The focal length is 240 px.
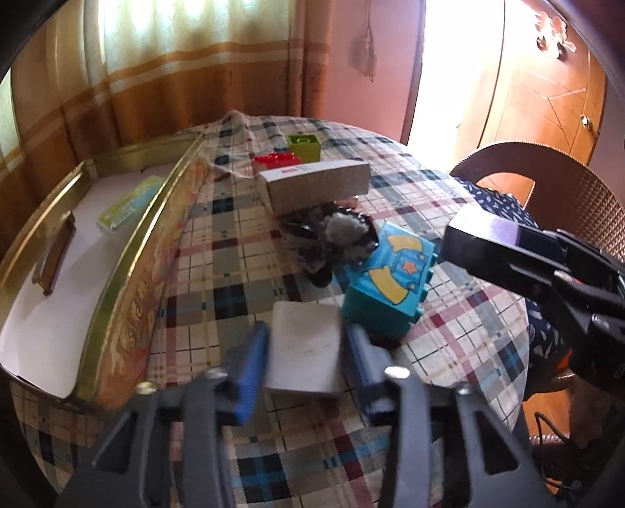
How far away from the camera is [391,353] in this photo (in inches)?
4.90

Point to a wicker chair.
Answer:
(547,172)

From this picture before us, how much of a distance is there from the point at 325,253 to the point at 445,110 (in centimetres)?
150.9

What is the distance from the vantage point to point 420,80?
71.6cm

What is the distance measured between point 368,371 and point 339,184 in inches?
4.93

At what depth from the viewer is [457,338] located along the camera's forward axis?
122 mm

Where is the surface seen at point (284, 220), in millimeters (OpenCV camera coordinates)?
(-14, -32, 161)

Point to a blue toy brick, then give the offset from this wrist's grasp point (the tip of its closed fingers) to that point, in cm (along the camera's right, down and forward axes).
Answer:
(391,281), offset (4.6, -2.7, -0.8)

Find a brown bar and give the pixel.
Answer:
(54, 254)

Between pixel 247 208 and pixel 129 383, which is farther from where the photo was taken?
pixel 247 208

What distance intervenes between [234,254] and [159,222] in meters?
0.060

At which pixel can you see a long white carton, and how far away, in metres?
[316,185], 0.155 metres

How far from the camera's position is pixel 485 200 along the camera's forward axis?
1.198 feet

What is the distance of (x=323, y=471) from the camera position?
80 millimetres

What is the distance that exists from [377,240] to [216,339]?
10.8cm

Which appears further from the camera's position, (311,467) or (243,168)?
(243,168)

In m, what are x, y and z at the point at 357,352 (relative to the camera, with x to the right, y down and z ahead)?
(0.021, 0.035, 0.092)

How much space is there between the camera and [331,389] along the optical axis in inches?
3.85

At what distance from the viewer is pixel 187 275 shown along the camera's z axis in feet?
0.519

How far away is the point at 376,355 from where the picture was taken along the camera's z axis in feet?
0.291

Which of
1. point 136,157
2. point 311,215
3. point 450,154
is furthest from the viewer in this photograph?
point 450,154

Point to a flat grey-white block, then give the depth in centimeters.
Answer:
[302, 347], 10.8 centimeters

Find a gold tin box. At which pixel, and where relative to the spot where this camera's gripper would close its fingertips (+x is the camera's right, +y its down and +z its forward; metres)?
(128, 250), offset (-0.093, -0.044, -0.029)
